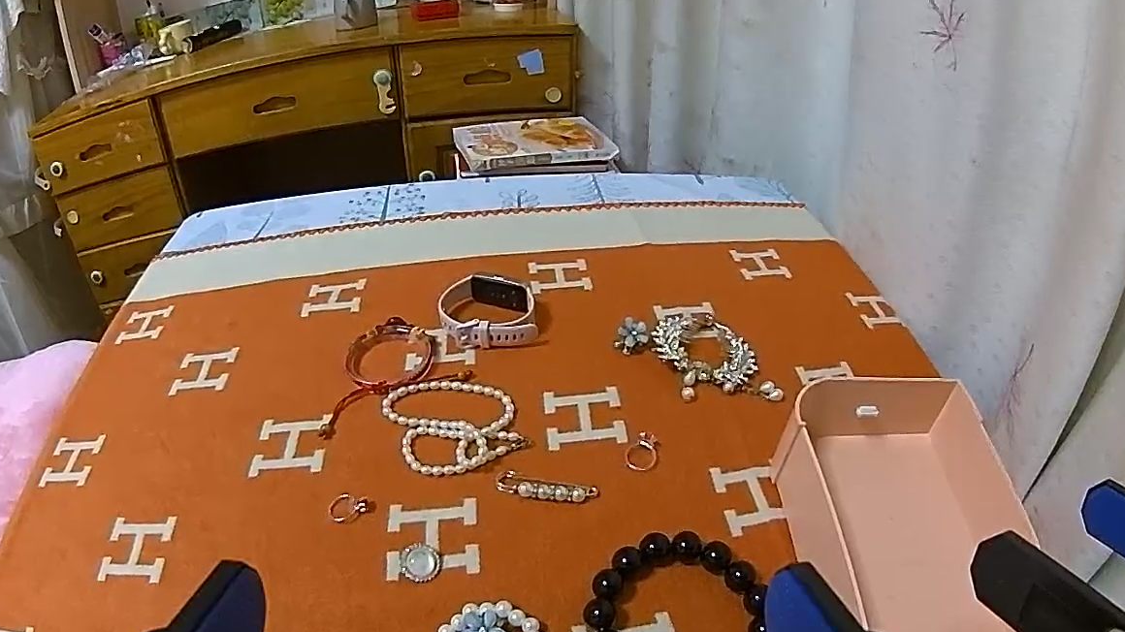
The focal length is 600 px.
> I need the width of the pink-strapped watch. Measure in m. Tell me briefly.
The breadth of the pink-strapped watch is about 0.067 m.
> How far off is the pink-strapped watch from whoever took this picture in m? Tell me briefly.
The scene depth at the pink-strapped watch is 0.415 m.
